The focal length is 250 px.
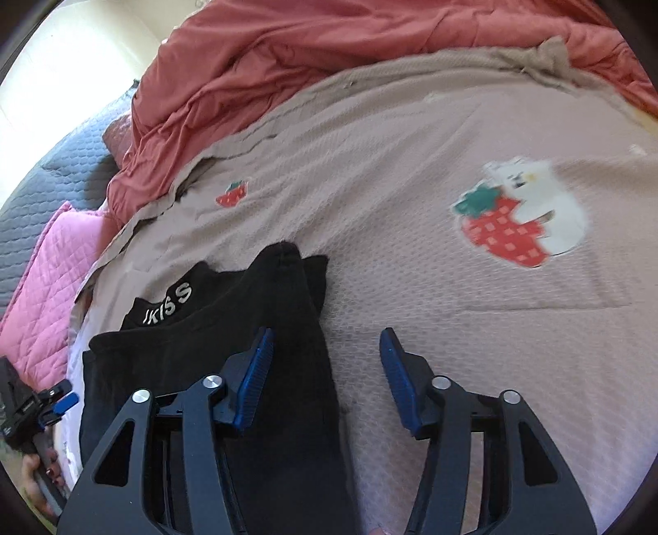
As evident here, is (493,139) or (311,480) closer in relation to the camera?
(311,480)

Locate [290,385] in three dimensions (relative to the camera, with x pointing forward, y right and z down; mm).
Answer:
(121, -19, 60)

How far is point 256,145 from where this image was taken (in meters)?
0.357

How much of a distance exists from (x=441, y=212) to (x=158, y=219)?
515 millimetres

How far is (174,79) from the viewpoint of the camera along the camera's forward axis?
0.339m

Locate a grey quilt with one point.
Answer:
(49, 181)

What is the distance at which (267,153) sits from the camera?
317mm

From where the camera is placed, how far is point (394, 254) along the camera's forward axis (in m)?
0.152

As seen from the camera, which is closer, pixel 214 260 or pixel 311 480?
pixel 311 480

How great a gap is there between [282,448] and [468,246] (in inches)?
5.90

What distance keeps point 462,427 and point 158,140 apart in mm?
631

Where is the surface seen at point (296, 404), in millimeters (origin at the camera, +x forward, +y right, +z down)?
(116, -15, 68)

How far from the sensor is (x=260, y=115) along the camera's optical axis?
0.401 metres

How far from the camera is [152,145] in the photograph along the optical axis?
40.9 cm

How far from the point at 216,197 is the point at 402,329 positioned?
11.86 inches

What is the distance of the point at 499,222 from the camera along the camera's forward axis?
0.125 meters

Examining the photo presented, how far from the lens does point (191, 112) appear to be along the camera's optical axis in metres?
0.368

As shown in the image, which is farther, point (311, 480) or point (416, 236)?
point (416, 236)
